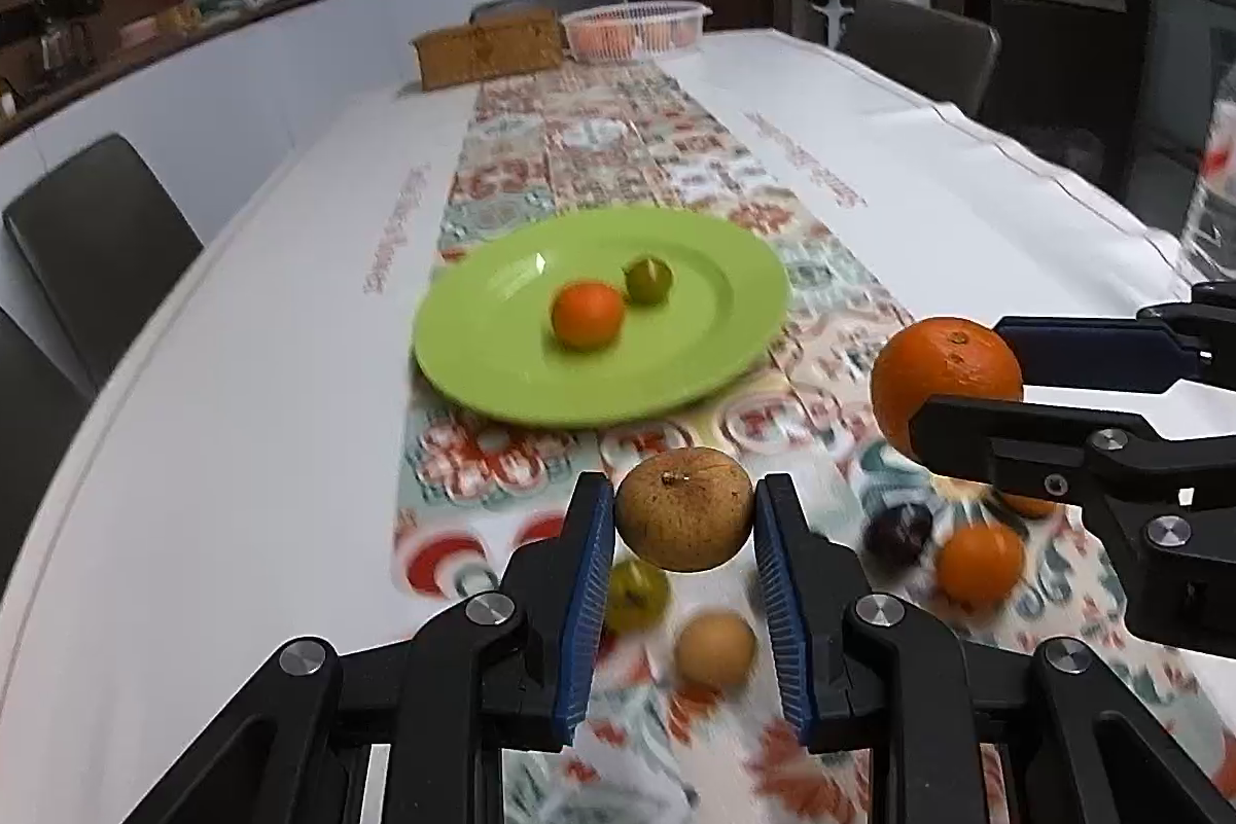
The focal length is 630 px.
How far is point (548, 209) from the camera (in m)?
0.513
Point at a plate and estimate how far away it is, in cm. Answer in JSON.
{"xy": [692, 363], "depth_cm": 31.3}
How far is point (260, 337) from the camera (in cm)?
38.7
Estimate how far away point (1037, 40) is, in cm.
186.5
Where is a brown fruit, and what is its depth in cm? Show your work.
Position in the image: (683, 507)
Opposite edges: (684, 448), (684, 572)
Apparent span = 572 - 448 = 124 px
True span ~ 2.4 cm
Depth = focal length * true span / apparent span = 630 * 2.4 / 124 = 12.2 cm
